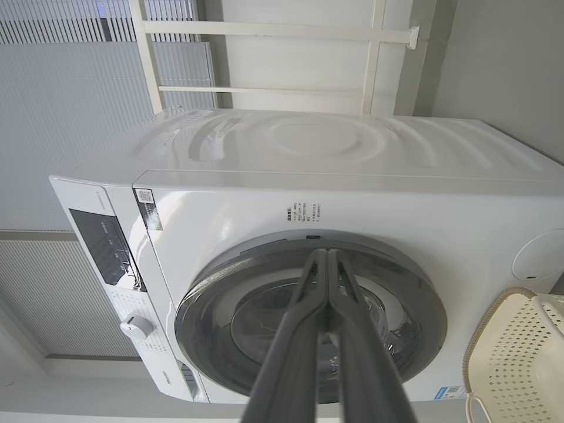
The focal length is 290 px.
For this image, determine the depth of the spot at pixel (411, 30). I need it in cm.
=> About 84.8 centimetres.
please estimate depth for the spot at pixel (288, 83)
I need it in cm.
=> About 100.6 centimetres.
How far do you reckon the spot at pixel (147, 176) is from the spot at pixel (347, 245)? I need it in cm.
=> About 27.3 centimetres.
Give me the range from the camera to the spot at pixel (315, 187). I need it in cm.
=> About 36.3 centimetres.
